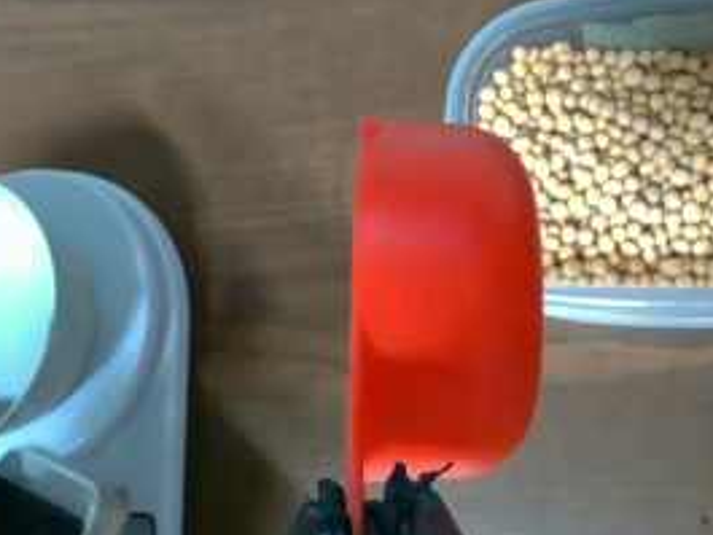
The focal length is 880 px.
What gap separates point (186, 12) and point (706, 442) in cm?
32.2

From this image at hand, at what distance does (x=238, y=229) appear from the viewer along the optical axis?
420 millimetres

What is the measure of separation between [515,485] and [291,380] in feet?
0.355

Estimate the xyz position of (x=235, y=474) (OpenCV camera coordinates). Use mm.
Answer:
(-55, 94, 397)

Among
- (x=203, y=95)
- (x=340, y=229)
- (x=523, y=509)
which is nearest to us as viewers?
(x=523, y=509)

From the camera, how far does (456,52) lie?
40.4 centimetres

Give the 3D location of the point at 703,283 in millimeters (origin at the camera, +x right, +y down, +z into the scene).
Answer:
(119, 5, 300)

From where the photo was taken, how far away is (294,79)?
42.6cm

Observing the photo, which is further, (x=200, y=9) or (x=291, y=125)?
(x=200, y=9)

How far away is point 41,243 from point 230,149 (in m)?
0.114

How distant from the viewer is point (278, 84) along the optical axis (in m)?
0.429

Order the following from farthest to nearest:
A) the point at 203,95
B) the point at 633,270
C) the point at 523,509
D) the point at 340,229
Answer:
the point at 203,95, the point at 340,229, the point at 523,509, the point at 633,270

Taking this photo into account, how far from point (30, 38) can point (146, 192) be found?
12.5 cm

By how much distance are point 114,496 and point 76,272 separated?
0.111m

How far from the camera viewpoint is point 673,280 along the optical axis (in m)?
0.303

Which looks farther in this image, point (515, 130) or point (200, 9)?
point (200, 9)

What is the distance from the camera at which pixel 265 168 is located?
42.2 cm

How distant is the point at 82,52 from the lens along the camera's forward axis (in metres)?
0.470

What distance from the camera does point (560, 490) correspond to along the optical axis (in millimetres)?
353

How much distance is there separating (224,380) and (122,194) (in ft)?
0.331

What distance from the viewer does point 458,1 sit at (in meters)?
0.408

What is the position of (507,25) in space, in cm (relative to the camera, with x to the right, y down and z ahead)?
(5.5, -8.9, 32.0)

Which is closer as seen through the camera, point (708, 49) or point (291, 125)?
point (708, 49)
